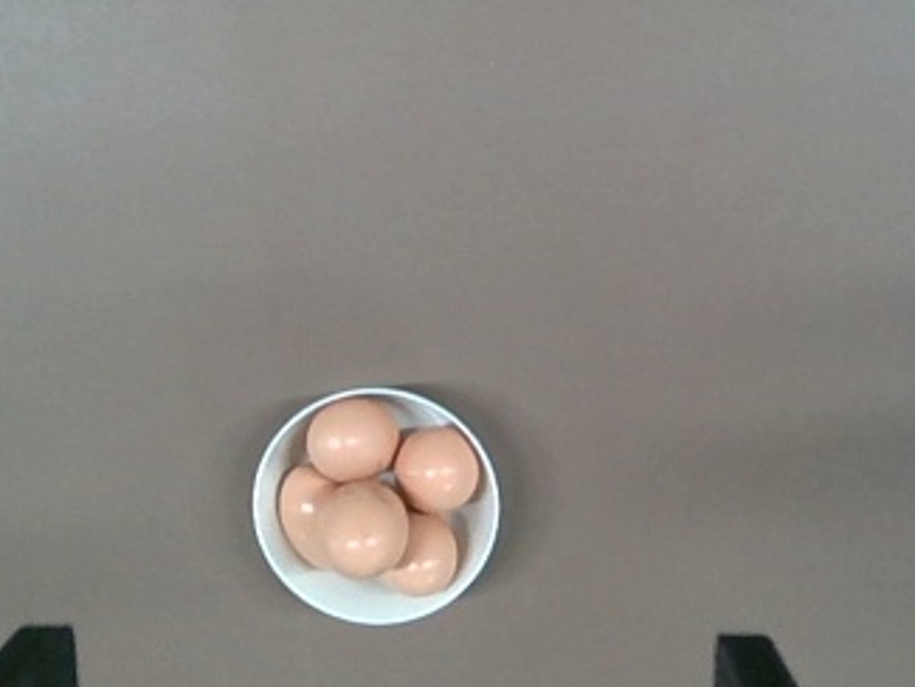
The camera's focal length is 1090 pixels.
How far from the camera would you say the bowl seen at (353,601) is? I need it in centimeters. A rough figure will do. 54 cm
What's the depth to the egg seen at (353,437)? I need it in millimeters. 512 mm
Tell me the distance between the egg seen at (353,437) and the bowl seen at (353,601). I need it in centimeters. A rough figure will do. 9 cm
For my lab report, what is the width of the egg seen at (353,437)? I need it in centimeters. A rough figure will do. 4 cm
